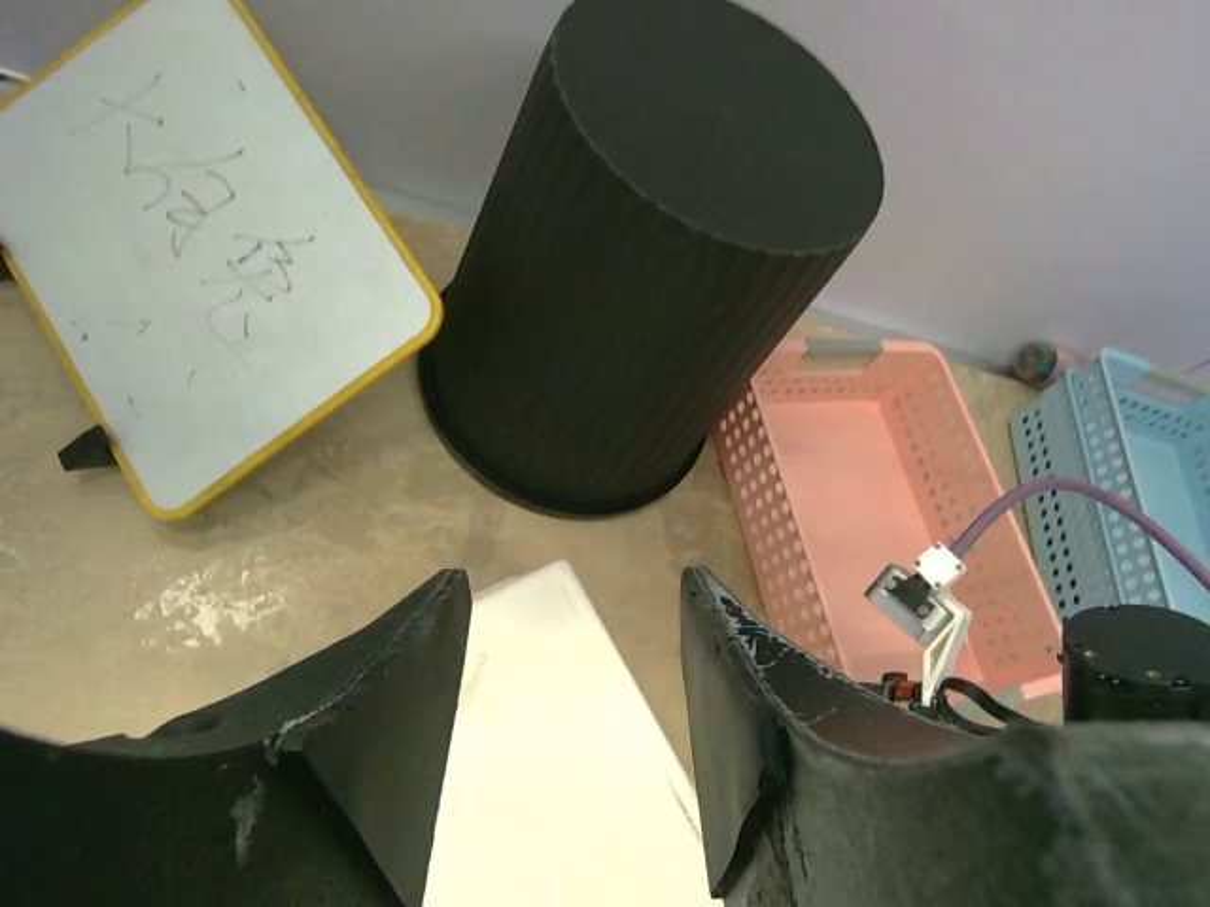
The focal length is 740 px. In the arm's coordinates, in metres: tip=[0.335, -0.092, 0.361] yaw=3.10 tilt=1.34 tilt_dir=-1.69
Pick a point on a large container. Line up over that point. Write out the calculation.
Large container: at (687, 184)
Where the gripper would land: (399, 763)
Gap right in the picture ≈ 0.068 m
Gap up in the picture ≈ 0.214 m
Picture right, in the arm's axes = (cos(yaw), sin(yaw)) = (cos(3.10), sin(3.10)) = (-0.999, 0.042)
Picture up, in the arm's axes = (-sin(yaw), cos(yaw)) = (-0.042, -0.999)
Move = gap right × picture right + gap up × picture up = 0.068 × (-0.999, 0.042) + 0.214 × (-0.042, -0.999) = (-0.077, -0.211) m
New position = tip + move = (0.335, -0.092) + (-0.077, -0.211) = (0.258, -0.303) m
Distance to move = √((-0.077)² + (-0.211)²) = 0.225 m
Lined up before the move (within 0.02 m)? 0.225 ≥ 0.02, so no
